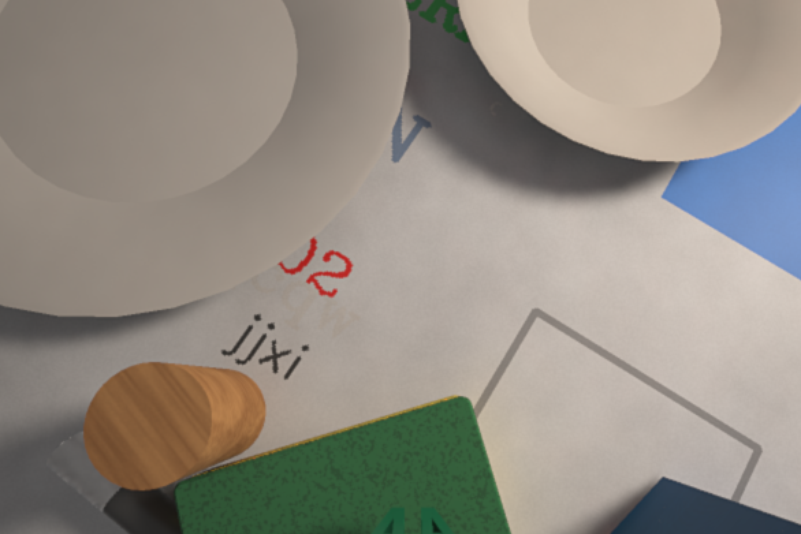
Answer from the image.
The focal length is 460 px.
The fingertips will meet the point at [261, 232] after a gripper-frame move of 5.2 centimetres left, 8.5 centimetres up and 3.6 centimetres forward.
Depth-wise, along the approach, the battery lies in front of the fingers by 2.0 centimetres.
To grasp the plate near [654, 58], the jaws have to slide right.
To line up with the battery, the gripper must shift left.
